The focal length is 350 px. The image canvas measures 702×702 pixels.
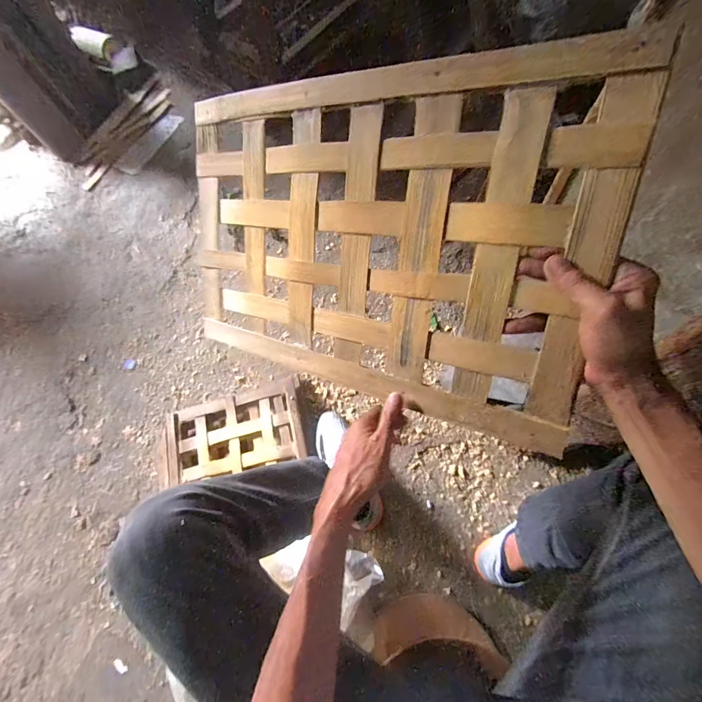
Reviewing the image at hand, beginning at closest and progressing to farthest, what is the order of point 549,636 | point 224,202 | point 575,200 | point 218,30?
point 575,200 < point 549,636 < point 224,202 < point 218,30

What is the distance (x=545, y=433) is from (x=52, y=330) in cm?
132.6

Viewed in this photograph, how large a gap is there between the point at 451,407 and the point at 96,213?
4.478 ft

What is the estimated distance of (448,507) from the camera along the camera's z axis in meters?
0.805

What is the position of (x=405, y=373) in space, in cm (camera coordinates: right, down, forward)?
(6.5, 2.7, 41.3)

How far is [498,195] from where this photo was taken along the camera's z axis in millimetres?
324

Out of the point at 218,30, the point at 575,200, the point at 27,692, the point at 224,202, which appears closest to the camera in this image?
the point at 575,200

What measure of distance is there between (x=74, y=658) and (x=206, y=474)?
1.554ft

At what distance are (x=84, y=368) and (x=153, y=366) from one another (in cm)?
21.0

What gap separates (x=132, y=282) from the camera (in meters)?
1.104

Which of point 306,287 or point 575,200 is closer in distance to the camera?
point 575,200

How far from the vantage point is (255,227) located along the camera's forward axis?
48.8 cm

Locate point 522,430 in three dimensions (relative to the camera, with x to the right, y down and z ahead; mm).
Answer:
(176, 82, 358)

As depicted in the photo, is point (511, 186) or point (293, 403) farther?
point (293, 403)

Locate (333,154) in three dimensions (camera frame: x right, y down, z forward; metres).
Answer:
(-0.021, -0.229, 0.406)

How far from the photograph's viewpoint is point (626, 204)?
28.1 cm

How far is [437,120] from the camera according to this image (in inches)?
13.31

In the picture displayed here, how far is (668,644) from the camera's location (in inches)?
13.73

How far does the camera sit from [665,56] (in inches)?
9.82

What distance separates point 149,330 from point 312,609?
3.172 ft

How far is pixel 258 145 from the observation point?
1.510 ft

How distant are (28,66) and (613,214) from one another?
165.2 centimetres

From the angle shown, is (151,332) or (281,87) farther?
(151,332)
